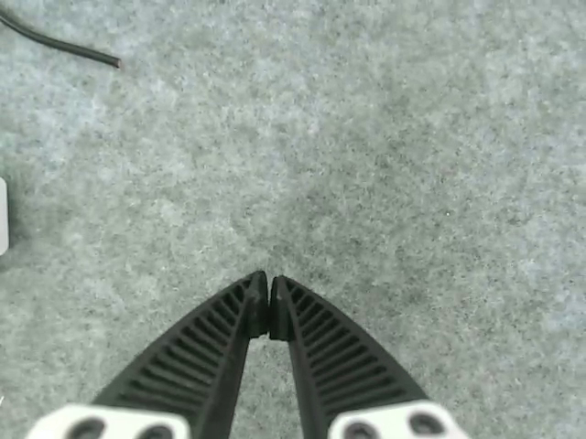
1. Estimate the distance between the camera and the spot at (375, 193).
[1] 9.6 cm
[2] 17.0 cm
2
2. I want to know how far the spot at (544, 170) is from the camera.
[1] 4.5 cm
[2] 17.9 cm
[3] 9.0 cm
[4] 35.7 cm
2
3. From the camera, how far is the spot at (467, 282)?
[1] 23.9 cm
[2] 12.1 cm
[3] 17.0 cm
[4] 33.5 cm
3
